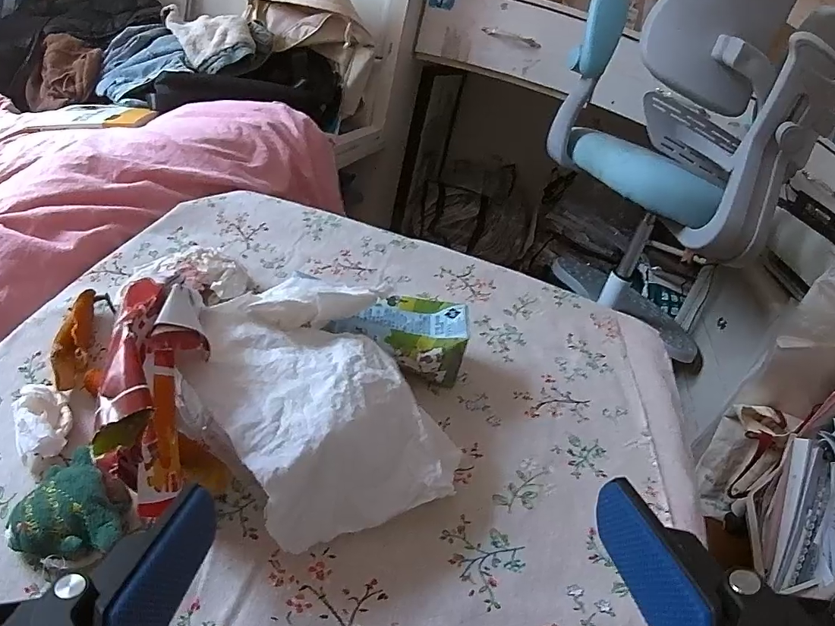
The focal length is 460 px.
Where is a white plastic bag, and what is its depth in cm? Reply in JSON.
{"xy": [328, 430], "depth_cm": 19.1}
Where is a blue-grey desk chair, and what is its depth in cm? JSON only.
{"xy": [700, 152], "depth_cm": 55.0}
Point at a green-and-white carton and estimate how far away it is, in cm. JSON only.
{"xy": [424, 338], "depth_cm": 29.5}
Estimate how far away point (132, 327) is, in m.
0.17
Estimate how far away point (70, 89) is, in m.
0.72
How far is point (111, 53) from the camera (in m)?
0.73
